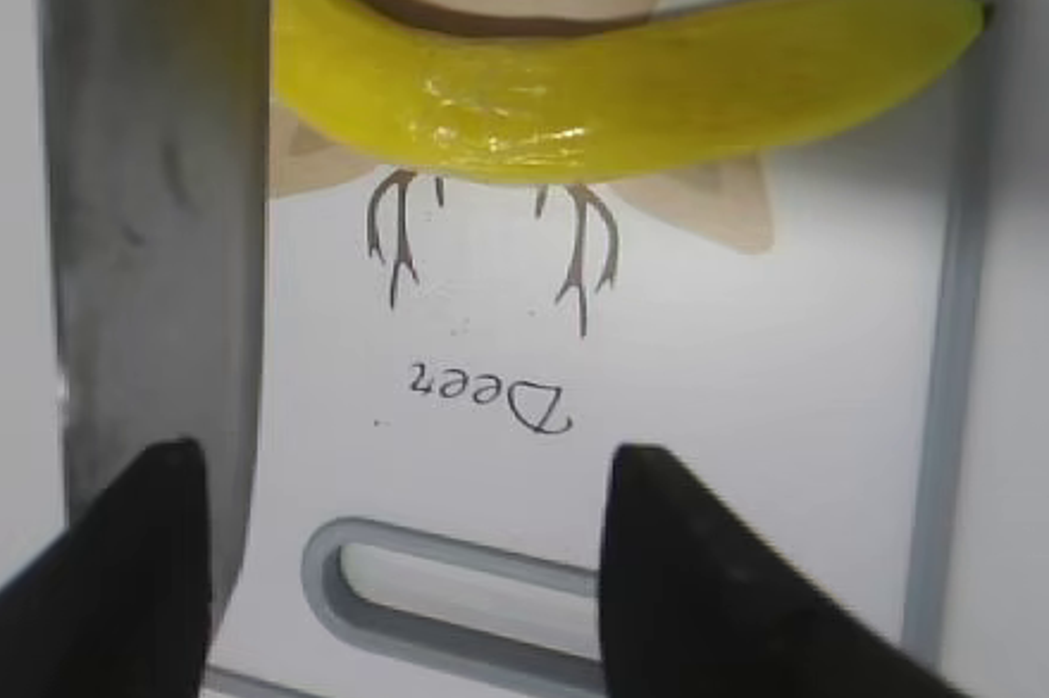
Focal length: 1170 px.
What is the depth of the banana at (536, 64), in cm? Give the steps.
Real size ≈ 14.1 cm
Edge pixels: (275, 36), (898, 103)
Size in pixels = √((898 - 275)² + (103 - 36)²) = 627 px
Distance from the camera = focal length · real size / size in pixels = 1170 · 14.1 / 627 = 26.3 cm
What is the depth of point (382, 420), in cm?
32.9
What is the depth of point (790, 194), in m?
0.28
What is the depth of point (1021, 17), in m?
0.26
